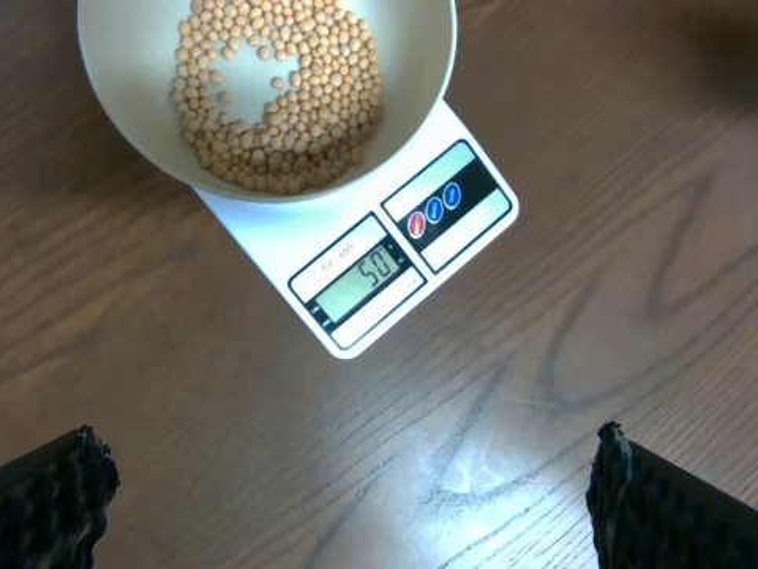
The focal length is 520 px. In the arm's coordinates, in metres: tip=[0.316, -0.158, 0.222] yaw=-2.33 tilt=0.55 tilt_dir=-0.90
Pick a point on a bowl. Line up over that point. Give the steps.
Bowl: at (424, 65)
Going straight down, the gripper lands at: (322, 369)
Gap right in the picture ≈ 0.046 m
Gap up in the picture ≈ 0.158 m
Picture right, in the arm's axes = (cos(yaw), sin(yaw)) = (cos(-2.33), sin(-2.33)) = (-0.688, -0.725)
Picture up, in the arm's axes = (-sin(yaw), cos(yaw)) = (0.725, -0.688)
Move = gap right · picture right + gap up · picture up = 0.046 · (-0.688, -0.725) + 0.158 · (0.725, -0.688) = (0.083, -0.142) m
Goal = tip + move = (0.316, -0.158) + (0.083, -0.142) = (0.399, -0.300) m
Length of the move = √(0.083² + (-0.142)²) = 0.164 m
Already lined up (within 0.02 m)? 0.164 ≥ 0.02, so no
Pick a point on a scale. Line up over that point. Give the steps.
Scale: at (392, 269)
Going straight down, the gripper lands at: (322, 369)
Gap right in the picture ≈ 0.041 m
Gap up in the picture ≈ 0.062 m
Picture right, in the arm's axes = (cos(yaw), sin(yaw)) = (cos(-2.33), sin(-2.33)) = (-0.688, -0.725)
Picture up, in the arm's axes = (-sin(yaw), cos(yaw)) = (0.725, -0.688)
Move = gap right · picture right + gap up · picture up = 0.041 · (-0.688, -0.725) + 0.062 · (0.725, -0.688) = (0.017, -0.072) m
Goal = tip + move = (0.316, -0.158) + (0.017, -0.072) = (0.333, -0.230) m
Length of the move = √(0.017² + (-0.072)²) = 0.074 m
Already lined up (within 0.02 m)? 0.074 ≥ 0.02, so no
